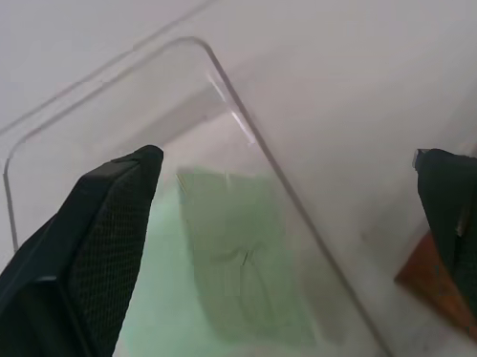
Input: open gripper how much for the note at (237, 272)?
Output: roughly 0.041 m
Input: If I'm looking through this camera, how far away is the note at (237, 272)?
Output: roughly 0.163 m
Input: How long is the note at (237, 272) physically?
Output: roughly 0.076 m
